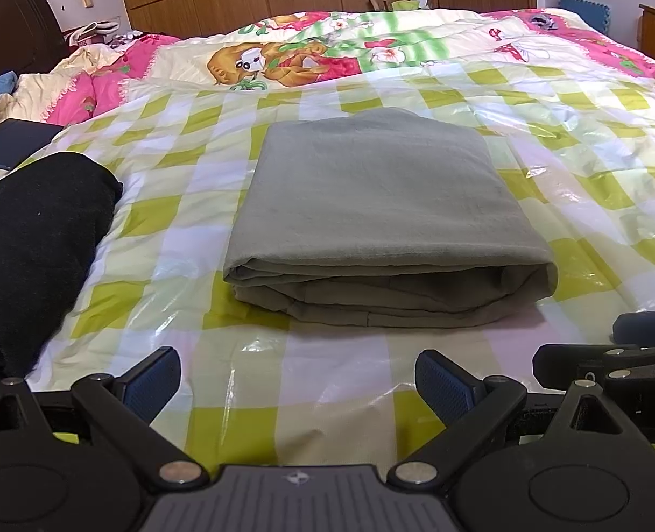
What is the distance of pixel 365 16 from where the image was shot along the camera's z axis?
0.977m

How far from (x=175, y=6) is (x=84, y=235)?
2.253 meters

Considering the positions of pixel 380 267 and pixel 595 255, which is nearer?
pixel 380 267

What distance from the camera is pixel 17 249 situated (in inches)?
10.03

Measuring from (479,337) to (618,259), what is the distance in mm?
138

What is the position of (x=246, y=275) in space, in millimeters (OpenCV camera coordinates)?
(-45, 5, 220)

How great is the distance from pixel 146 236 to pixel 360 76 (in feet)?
1.514

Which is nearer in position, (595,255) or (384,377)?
(384,377)

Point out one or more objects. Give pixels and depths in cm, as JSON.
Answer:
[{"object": "cartoon quilt", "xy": [294, 54], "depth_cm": 72.1}, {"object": "folded black garment", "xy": [4, 258], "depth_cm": 24.4}, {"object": "green-checked plastic sheet", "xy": [197, 274], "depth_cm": 27.1}, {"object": "grey-green pants", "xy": [380, 215], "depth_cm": 24.1}, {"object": "dark flat case", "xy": [6, 145], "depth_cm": 54.4}]

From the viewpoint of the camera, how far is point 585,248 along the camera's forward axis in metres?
0.250

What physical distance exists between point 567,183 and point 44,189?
494 millimetres

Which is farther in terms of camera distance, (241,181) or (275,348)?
(241,181)

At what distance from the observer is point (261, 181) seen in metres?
0.283

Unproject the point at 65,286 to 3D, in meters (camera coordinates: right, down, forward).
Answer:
(-0.201, 0.017, 0.262)

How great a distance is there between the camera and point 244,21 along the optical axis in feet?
6.475

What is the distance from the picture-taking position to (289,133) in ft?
1.109

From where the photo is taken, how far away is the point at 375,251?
205 millimetres

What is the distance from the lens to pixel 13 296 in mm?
223
